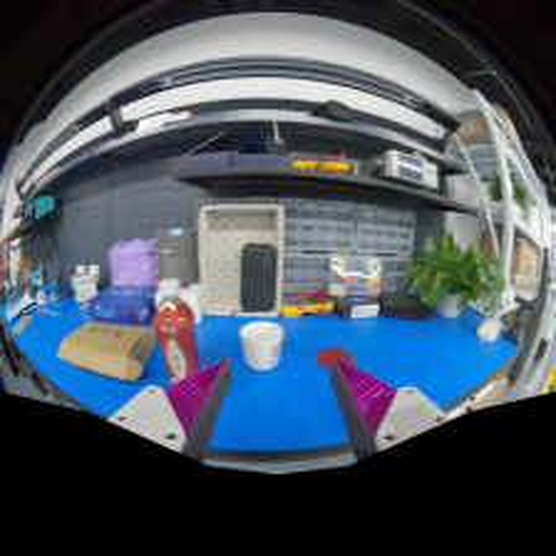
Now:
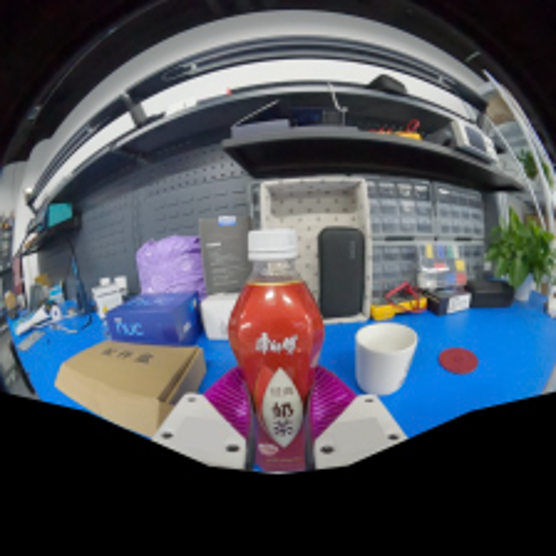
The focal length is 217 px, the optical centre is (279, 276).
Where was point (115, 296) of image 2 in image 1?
[91, 283]
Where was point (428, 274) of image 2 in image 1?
[337, 284]
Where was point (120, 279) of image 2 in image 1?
[93, 267]
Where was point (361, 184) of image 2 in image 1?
[278, 211]
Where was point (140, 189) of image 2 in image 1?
[113, 190]
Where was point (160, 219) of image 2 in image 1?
[128, 218]
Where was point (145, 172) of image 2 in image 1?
[118, 175]
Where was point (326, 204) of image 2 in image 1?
[253, 223]
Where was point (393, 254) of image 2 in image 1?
[309, 265]
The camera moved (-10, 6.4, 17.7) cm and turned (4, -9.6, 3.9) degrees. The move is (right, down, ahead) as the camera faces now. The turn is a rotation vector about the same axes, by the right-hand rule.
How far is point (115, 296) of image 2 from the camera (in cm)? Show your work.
Same point in image 1: (91, 283)
Lens distortion: too large to triangulate
Depth by eye ≈ 65.7 cm
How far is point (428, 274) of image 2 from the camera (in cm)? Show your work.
Same point in image 1: (337, 284)
Lens distortion: too large to triangulate
Depth by eye ≈ 51.7 cm
